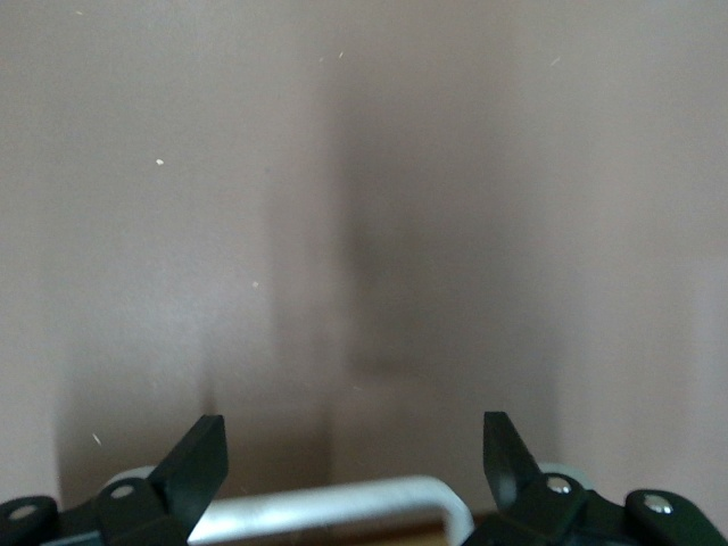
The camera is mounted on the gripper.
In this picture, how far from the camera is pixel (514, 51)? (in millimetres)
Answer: Depth: 342 millimetres.
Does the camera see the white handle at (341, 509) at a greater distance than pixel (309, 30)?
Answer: nope
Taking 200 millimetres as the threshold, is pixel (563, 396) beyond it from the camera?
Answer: yep
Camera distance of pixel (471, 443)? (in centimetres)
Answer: Its depth is about 33.6 centimetres.
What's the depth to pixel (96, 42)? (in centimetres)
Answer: Pixel (96, 42) sits about 28.8 centimetres away.
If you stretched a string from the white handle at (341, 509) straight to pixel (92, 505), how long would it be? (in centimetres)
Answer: Around 16.2 centimetres, point to point.
